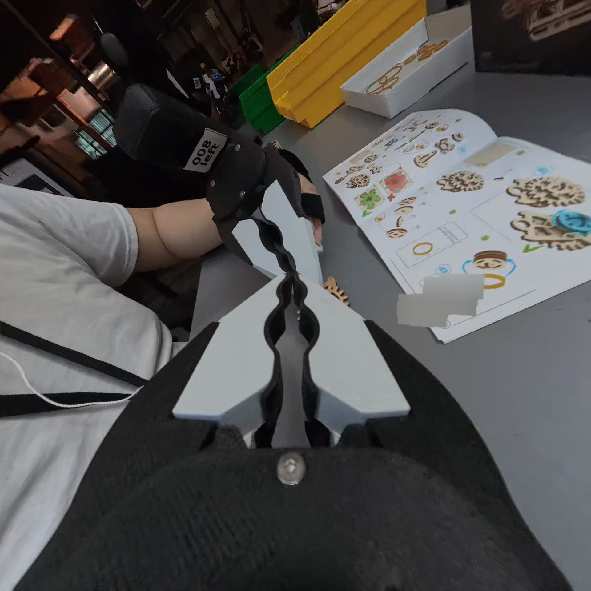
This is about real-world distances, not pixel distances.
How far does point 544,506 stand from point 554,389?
5.0 centimetres

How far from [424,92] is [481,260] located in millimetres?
309

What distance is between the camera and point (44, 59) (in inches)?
148.63

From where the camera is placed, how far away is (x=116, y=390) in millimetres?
265

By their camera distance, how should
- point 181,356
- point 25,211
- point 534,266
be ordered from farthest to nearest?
point 25,211 → point 534,266 → point 181,356

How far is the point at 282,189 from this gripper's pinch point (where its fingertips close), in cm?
8.4

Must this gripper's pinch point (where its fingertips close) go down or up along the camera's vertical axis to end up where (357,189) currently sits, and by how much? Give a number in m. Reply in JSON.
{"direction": "up", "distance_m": 0.103}

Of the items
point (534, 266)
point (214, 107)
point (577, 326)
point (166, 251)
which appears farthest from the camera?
point (214, 107)

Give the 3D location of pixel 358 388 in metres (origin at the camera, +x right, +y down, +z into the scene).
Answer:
(0.018, 0.026, 0.070)

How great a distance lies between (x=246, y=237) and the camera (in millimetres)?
218

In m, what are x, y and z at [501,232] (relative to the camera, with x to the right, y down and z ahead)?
(0.145, -0.044, 0.174)

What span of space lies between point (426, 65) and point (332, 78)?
0.209m

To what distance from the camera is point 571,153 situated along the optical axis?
179mm

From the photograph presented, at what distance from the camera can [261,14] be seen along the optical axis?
4180mm

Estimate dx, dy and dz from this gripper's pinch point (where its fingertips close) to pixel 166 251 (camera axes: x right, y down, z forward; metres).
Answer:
(-0.220, -0.063, 0.271)

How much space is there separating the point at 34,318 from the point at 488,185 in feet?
1.384

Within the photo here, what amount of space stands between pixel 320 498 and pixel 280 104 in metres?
0.729

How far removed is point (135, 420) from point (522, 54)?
0.419 m

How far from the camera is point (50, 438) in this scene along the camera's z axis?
20.3 centimetres

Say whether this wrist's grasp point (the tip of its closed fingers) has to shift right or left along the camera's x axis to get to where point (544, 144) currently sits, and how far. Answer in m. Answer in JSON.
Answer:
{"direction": "right", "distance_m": 0.198}

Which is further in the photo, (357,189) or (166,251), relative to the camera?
(166,251)

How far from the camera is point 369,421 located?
0.207 ft

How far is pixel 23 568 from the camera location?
0.162 meters

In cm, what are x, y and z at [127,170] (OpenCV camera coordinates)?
(-74.7, -55.6, 110.5)

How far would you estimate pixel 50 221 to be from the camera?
0.318m

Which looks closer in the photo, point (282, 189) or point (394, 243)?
point (282, 189)

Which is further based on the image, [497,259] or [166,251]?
[166,251]
